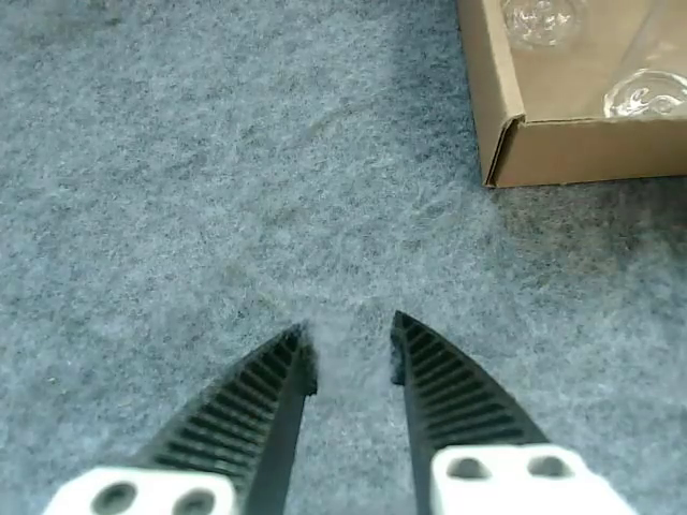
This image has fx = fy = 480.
the surface at column 609, row 304 depth estimate - 0.16 meters
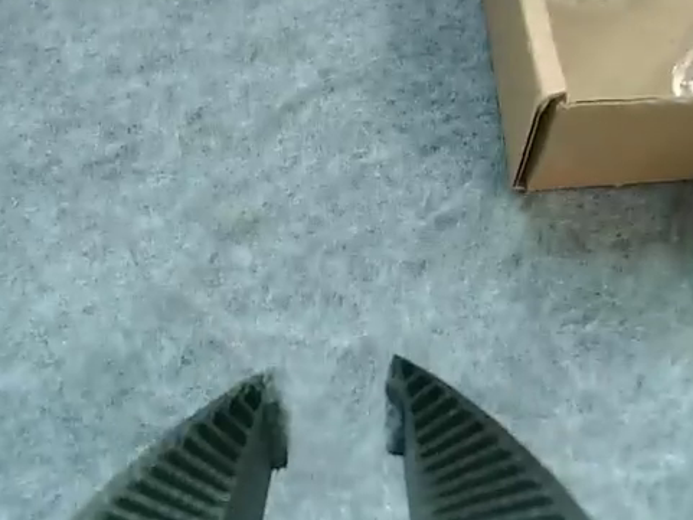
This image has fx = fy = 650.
the surface at column 123, row 353 depth estimate - 0.17 meters
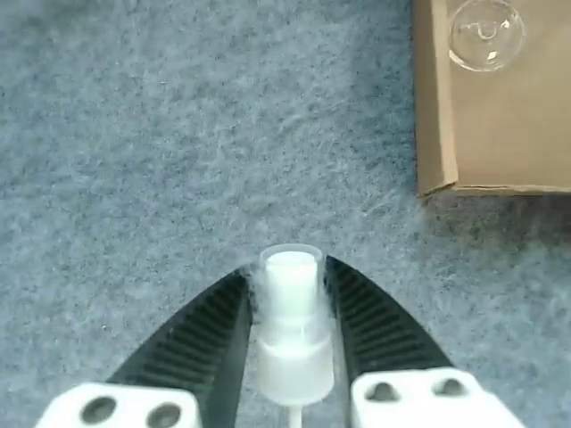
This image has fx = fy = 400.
the surface at column 470, row 63 depth estimate - 0.20 meters
